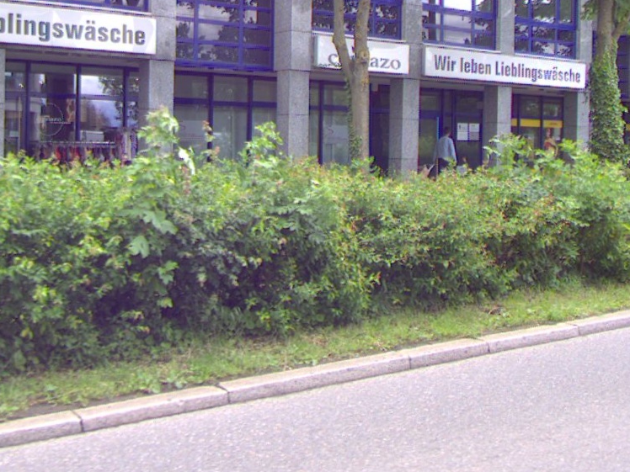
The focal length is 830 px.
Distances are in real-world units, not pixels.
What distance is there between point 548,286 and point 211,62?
1137 cm

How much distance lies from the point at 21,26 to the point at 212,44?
5156 millimetres

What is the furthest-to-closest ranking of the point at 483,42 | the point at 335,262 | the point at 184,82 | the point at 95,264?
the point at 483,42, the point at 184,82, the point at 335,262, the point at 95,264

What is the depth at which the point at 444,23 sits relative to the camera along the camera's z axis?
22.7 metres

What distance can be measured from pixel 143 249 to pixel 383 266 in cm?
262

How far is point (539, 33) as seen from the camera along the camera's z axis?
83.9 ft

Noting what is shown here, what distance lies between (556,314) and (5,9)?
1089cm

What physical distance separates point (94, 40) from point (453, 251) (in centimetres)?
1033

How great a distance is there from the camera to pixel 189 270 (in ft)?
18.9

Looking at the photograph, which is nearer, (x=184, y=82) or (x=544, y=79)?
(x=184, y=82)

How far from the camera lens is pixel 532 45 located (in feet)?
83.1

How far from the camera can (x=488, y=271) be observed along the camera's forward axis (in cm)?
831

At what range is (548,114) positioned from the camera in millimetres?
30619

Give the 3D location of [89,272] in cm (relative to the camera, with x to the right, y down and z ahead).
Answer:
(-148, 24, 535)

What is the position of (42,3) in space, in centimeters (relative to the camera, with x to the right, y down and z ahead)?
(-510, -420, 1477)

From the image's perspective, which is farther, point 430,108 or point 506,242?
point 430,108

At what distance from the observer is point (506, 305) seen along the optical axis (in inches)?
311

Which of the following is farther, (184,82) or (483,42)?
(483,42)

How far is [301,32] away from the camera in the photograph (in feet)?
63.2

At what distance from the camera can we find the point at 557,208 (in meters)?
8.84

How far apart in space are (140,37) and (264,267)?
10808mm

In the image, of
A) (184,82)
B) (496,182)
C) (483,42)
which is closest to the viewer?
(496,182)

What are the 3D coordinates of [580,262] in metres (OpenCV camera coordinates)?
(2.76, 0.23, 9.66)
